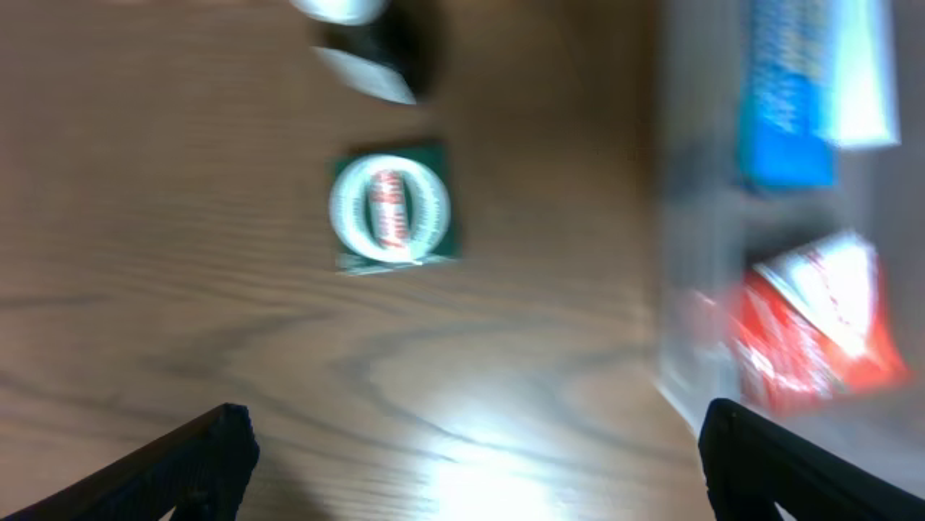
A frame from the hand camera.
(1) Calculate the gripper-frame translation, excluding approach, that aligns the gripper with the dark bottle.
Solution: 1.6 inches left / 2.6 inches up.
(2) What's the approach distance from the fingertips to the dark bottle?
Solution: 6.0 inches.
